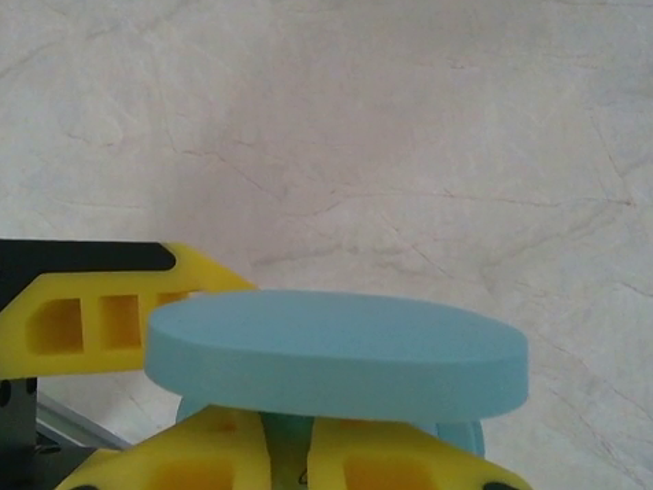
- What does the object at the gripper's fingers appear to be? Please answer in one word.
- Lid
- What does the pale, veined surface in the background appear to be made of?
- Marble or similar stone
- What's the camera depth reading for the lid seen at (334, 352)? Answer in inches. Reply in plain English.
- 2.7 inches or so.
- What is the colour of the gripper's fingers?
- Yellow
